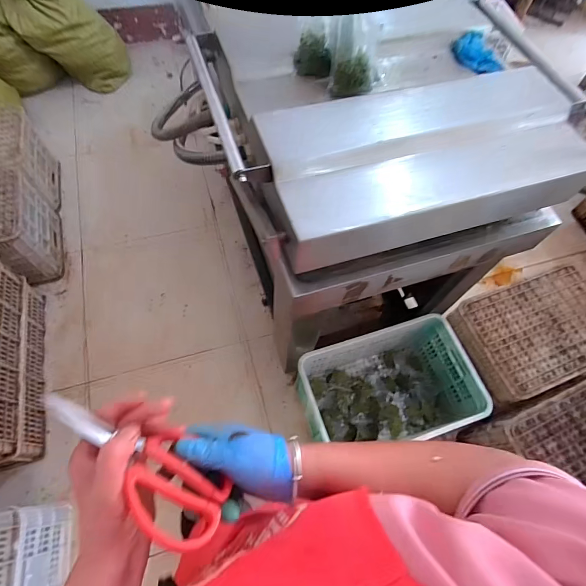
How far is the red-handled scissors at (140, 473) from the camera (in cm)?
28.6
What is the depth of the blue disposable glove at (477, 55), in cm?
79.8
